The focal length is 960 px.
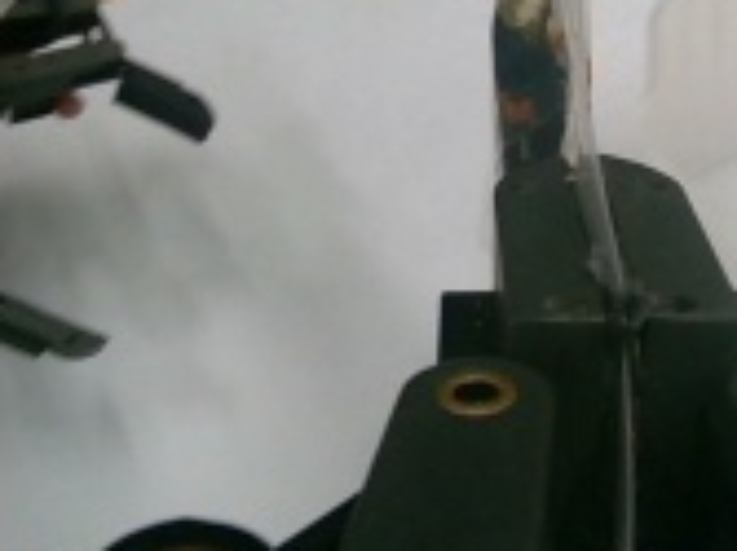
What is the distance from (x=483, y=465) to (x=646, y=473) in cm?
2.1

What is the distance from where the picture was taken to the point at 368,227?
41.9 centimetres

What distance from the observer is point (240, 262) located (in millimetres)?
423

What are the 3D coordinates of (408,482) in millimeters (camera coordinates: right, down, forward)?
(3, 13, 63)

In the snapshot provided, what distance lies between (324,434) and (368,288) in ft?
0.210

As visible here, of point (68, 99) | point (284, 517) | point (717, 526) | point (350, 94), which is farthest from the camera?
point (350, 94)

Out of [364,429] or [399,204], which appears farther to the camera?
[399,204]

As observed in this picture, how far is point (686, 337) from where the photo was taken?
75mm

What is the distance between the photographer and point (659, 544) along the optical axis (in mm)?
79

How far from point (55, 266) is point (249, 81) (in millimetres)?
129

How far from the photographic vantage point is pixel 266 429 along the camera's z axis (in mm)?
375

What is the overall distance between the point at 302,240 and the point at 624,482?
35.0 centimetres

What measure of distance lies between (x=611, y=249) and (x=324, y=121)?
1.258ft

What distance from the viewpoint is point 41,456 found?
1.283 ft

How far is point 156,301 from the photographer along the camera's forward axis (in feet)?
1.380

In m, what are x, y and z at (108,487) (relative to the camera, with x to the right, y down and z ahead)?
(-0.094, 0.077, 0.377)

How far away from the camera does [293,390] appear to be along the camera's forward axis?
0.382m

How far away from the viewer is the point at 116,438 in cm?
38.7

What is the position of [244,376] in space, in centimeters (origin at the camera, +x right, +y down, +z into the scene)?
(-4.6, 3.9, 39.0)

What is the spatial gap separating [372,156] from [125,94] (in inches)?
4.47

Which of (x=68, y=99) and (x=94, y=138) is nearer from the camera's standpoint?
(x=68, y=99)

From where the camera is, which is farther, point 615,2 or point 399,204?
point 615,2

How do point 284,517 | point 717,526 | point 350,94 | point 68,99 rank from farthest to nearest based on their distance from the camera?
point 350,94
point 68,99
point 284,517
point 717,526
